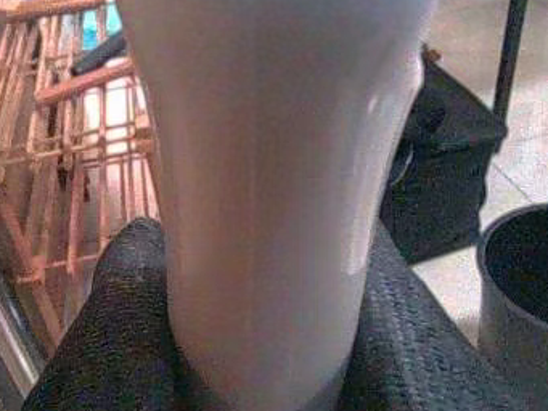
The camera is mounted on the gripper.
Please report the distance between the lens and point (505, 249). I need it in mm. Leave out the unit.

903

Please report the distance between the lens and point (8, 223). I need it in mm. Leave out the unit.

787

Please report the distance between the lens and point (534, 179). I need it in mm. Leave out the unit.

1283

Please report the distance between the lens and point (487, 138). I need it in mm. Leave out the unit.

1053

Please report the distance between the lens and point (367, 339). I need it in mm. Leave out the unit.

66

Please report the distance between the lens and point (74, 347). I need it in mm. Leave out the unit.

62

